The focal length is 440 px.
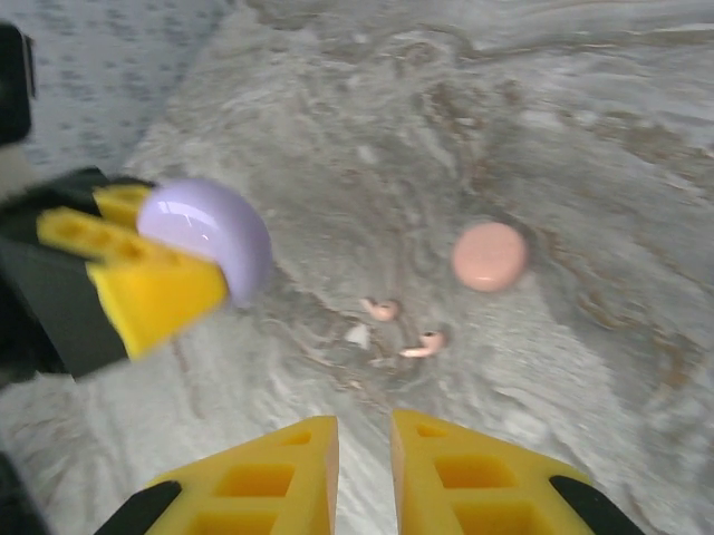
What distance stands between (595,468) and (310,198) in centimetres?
31.6

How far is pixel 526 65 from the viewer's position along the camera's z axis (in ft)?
1.21

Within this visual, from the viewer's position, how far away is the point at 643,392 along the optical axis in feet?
0.77

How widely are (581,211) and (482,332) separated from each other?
106 mm

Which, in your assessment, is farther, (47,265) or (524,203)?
(524,203)

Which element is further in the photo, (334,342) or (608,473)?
(334,342)

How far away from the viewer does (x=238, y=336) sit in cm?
39.9

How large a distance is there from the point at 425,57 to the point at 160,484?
0.45 m

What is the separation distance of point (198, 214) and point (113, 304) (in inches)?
1.53

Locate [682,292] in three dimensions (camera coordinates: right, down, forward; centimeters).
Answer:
(18.4, 1.4, 24.5)

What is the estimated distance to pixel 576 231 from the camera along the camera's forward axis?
289mm

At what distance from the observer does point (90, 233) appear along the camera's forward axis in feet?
0.47

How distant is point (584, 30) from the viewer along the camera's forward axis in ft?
1.16

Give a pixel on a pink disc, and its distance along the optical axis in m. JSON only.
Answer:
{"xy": [488, 254], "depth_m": 0.290}

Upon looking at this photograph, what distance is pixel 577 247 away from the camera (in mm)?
284

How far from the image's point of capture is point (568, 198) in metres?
0.30

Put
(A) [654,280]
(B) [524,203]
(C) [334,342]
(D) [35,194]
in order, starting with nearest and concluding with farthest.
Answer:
(D) [35,194] < (A) [654,280] < (B) [524,203] < (C) [334,342]

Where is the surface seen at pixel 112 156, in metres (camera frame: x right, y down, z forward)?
(-0.398, -0.180, 0.698)
